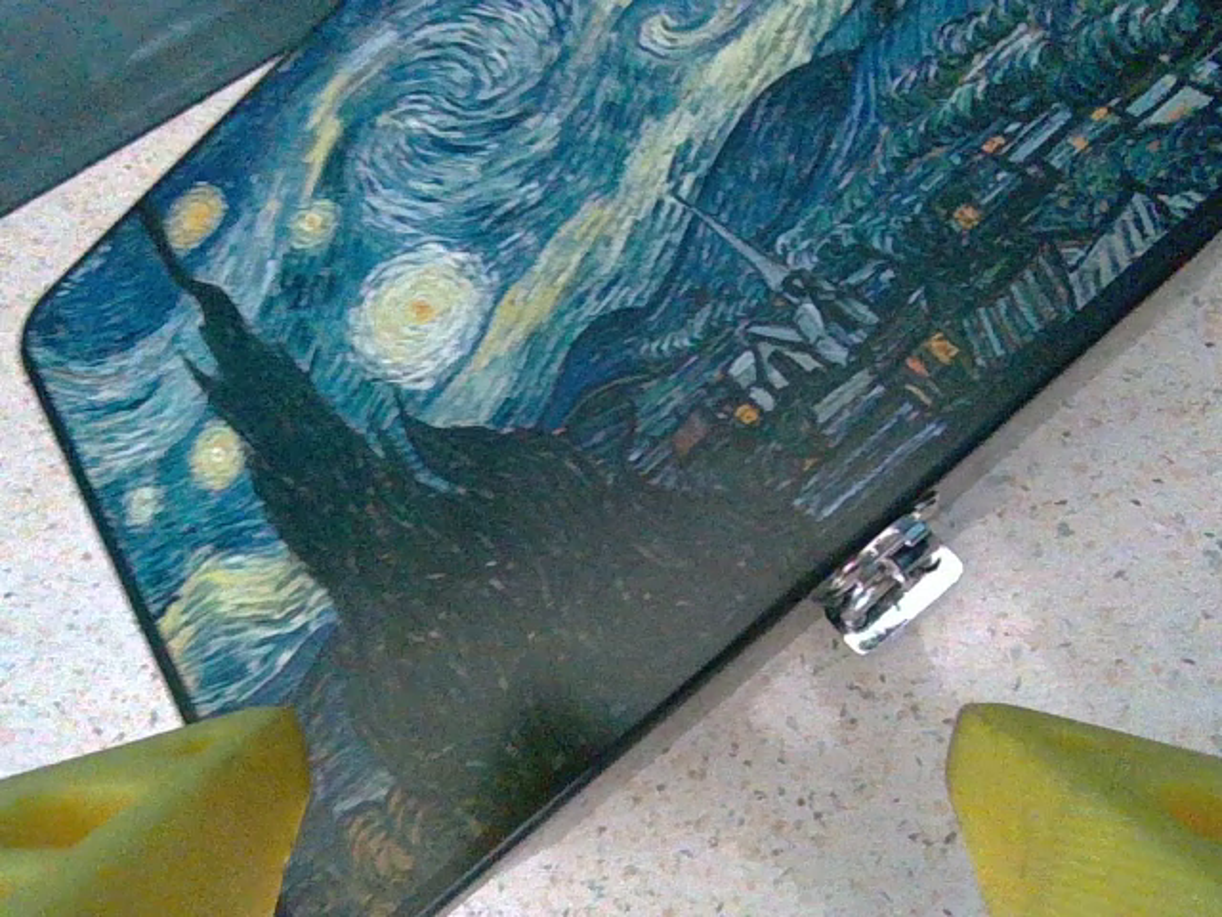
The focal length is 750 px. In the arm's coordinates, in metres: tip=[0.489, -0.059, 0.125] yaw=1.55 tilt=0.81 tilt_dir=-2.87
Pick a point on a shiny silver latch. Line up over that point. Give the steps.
Shiny silver latch: pixel (890, 577)
Going straight down, the gripper lands at: (672, 734)
Gap right in the image ≈ 0.036 m
Gap up in the image ≈ 0.027 m
Image right, in the arm's axes = (cos(yaw), sin(yaw)) = (cos(1.55), sin(1.55)) = (0.021, 1.000)
Image up, in the arm's axes = (-sin(yaw), cos(yaw)) = (-1.000, 0.021)
Move = gap right × image right + gap up × image up = 0.036 × (0.021, 1.000) + 0.027 × (-1.000, 0.021) = (-0.026, 0.037) m
Target = tip + move = (0.489, -0.059) + (-0.026, 0.037) = (0.463, -0.022) m
Distance to move = √((-0.026)² + 0.037²) = 0.045 m
Lined up already (within 0.02 m)? 0.045 ≥ 0.02, so no
